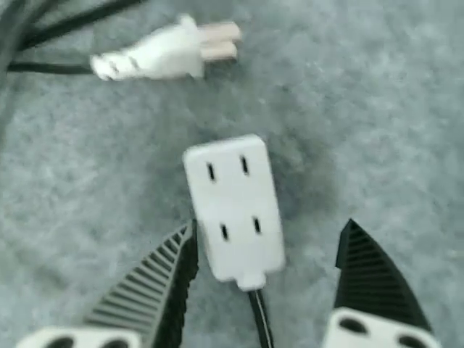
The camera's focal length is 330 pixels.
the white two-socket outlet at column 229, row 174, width around 2.9 centimetres
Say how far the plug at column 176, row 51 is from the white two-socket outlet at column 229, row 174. around 4.7 centimetres
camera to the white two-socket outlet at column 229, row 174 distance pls around 11.6 centimetres
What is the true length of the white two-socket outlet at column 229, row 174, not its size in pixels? around 5.7 centimetres
